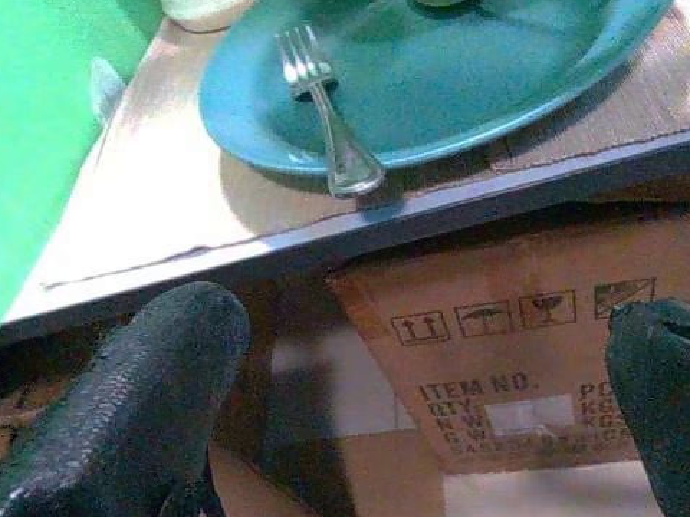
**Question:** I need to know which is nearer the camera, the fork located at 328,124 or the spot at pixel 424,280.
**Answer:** The fork located at 328,124, I think.

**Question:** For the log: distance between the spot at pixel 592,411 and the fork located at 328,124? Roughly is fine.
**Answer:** I'd say 0.59 meters.

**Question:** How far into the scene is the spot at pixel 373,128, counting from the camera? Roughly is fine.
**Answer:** Estimated at 0.28 meters.

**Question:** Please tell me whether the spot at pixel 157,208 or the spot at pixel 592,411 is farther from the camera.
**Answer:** The spot at pixel 592,411, I'd say.

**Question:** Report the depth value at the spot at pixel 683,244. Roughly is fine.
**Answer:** It's 0.45 meters away.

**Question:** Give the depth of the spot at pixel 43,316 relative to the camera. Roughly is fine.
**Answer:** 0.30 meters, roughly.

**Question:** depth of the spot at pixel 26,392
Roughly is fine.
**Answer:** I'd say 0.50 meters.

